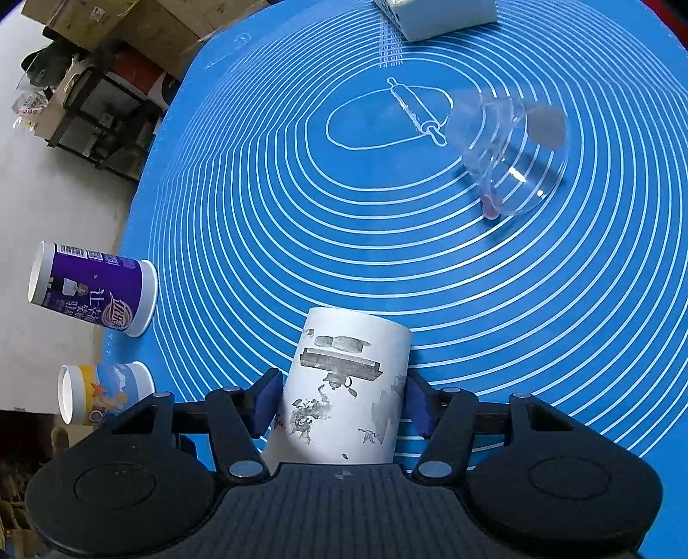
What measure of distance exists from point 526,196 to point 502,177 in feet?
0.059

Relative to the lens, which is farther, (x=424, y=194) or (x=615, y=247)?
(x=424, y=194)

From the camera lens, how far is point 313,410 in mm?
111

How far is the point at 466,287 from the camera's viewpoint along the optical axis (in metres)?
0.157

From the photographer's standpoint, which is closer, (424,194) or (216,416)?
(216,416)

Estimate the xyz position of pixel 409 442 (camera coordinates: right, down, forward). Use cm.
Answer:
(3.5, 7.3, 15.4)

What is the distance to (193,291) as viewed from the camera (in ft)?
0.805

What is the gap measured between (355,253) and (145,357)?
0.224 m

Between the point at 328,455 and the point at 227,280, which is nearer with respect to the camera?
the point at 328,455

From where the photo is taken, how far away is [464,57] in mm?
180

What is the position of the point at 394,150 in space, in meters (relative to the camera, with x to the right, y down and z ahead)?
(0.034, -0.098, 0.190)

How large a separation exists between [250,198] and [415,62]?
0.570 ft

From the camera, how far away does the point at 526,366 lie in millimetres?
137

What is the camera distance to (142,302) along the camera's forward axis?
260mm

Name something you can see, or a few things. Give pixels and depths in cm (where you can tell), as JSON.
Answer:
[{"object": "clear plastic cup", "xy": [511, 150]}, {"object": "blue mat", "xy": [300, 193], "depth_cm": 21.6}]

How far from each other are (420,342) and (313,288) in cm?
7.3

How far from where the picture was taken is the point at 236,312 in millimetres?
220

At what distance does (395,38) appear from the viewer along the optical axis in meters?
0.212
